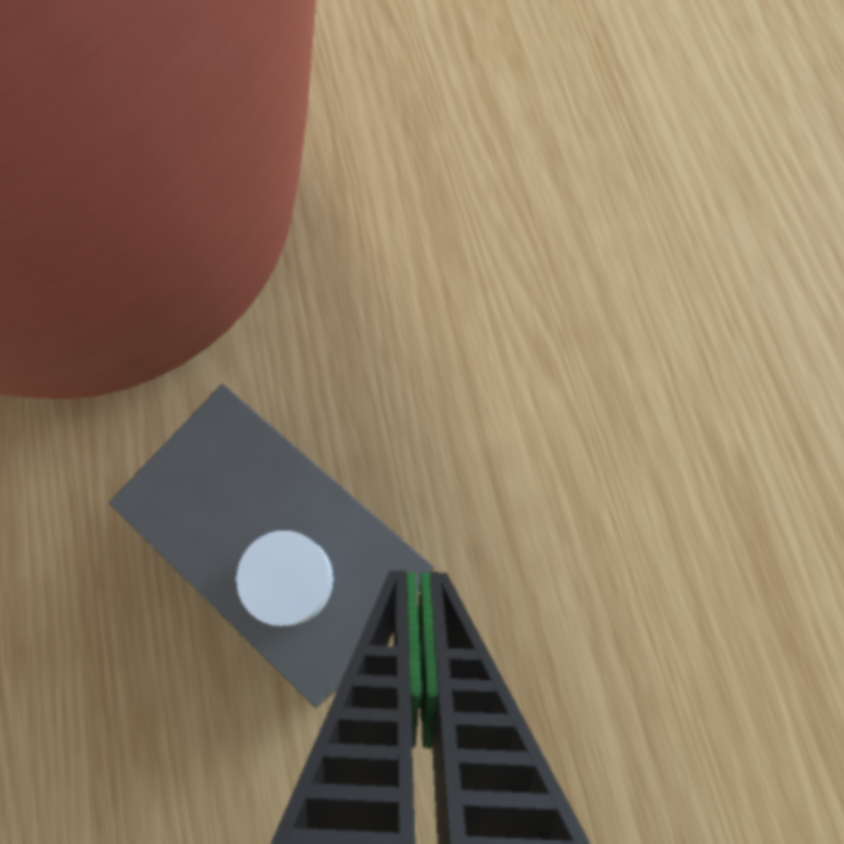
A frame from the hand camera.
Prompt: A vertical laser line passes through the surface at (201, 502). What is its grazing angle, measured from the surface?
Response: 90 deg.

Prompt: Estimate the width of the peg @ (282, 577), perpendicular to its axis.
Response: 24 millimetres.

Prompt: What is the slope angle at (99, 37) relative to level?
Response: 84 deg.

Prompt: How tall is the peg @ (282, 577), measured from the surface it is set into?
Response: 10 millimetres.

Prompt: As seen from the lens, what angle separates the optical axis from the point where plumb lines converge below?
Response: 16 deg.

